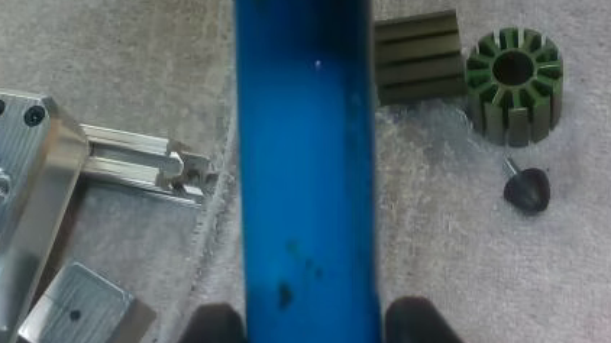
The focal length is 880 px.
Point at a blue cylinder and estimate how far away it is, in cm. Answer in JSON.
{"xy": [303, 18], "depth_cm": 9.3}
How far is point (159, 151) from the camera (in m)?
0.42
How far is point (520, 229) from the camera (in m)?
0.39
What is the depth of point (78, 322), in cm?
38.6
